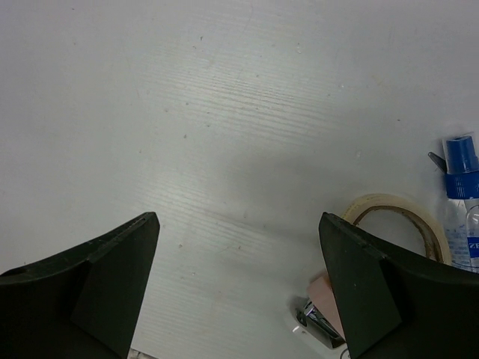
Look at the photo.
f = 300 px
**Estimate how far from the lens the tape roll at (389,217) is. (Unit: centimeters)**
around 21.0 centimeters

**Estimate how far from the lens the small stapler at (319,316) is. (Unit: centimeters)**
around 20.8 centimeters

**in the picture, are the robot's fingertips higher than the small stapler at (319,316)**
yes

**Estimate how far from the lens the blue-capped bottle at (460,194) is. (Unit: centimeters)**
around 18.2 centimeters

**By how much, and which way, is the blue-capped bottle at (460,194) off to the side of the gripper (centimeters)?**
right 13.9 centimeters

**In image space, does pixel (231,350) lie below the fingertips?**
yes

